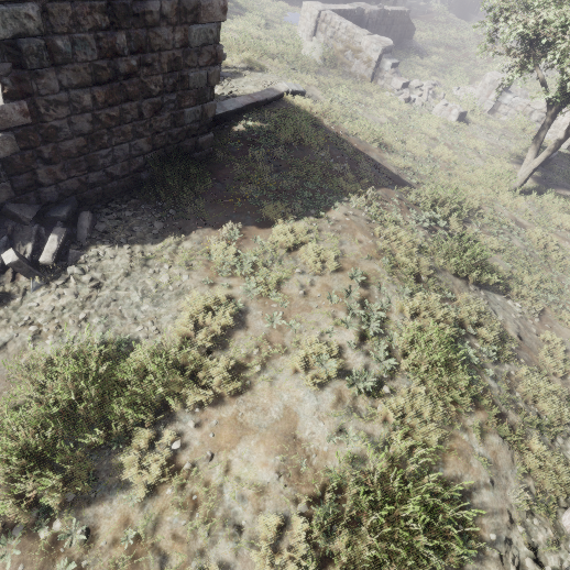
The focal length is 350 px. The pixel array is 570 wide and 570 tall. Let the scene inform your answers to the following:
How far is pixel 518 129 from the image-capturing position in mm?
19877

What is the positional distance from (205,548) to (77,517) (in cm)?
159

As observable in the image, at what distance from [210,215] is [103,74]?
3.18 m

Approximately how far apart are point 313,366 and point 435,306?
2.51 metres

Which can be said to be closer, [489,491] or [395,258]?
[489,491]

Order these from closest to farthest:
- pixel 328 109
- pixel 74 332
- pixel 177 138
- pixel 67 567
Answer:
pixel 67 567 → pixel 74 332 → pixel 177 138 → pixel 328 109

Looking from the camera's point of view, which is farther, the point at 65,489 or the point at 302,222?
the point at 302,222

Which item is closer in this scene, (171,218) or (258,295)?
(258,295)

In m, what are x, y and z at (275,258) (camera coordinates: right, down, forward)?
(-0.19, -0.53, 7.12)

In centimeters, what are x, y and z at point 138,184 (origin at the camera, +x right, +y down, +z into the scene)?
(-357, -244, 860)

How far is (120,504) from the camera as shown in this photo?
4.24 meters

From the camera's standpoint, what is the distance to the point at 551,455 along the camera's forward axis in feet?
16.3

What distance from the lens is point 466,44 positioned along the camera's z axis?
32785 mm

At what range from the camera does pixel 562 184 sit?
14844 millimetres

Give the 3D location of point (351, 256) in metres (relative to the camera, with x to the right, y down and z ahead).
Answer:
(1.33, -0.55, 7.05)

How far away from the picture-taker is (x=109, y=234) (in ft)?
24.4

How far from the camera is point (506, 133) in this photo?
19.2 meters

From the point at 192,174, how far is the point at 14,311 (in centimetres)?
507

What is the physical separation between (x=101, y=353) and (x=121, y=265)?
6.63ft

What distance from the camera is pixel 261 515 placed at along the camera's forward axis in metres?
4.07

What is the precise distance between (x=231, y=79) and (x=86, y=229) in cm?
971

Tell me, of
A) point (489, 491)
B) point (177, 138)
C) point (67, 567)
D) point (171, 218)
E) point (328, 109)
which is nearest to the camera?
point (67, 567)

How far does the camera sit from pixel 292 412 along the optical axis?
4895 mm
